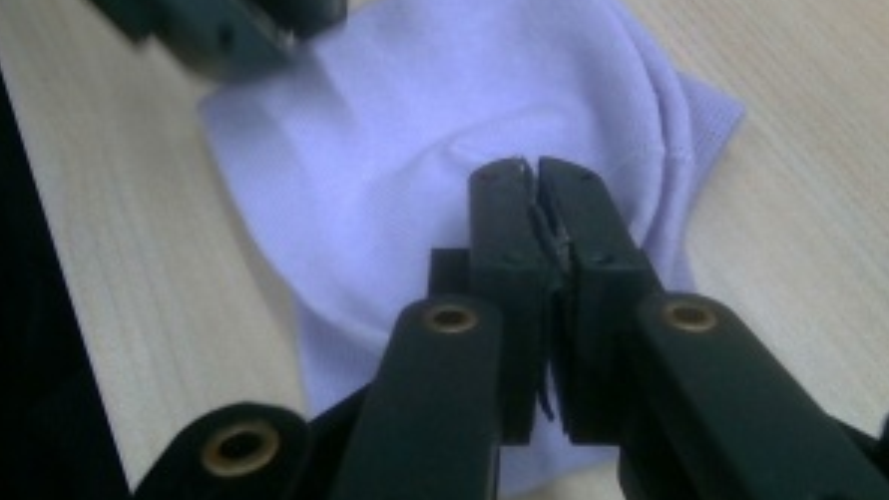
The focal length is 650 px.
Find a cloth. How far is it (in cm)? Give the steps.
Location: (498, 64)
Edge pixels: (254, 241), (684, 76)
Span in the image = √((684 − 254)² + (241 − 76)²) = 461 px
True span ≈ 7.6 cm
Depth = focal length × true span / span in the image = 650 × 7.6 / 461 = 10.7 cm
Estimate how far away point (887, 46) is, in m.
0.146
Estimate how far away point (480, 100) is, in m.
0.113
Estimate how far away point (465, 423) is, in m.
0.052
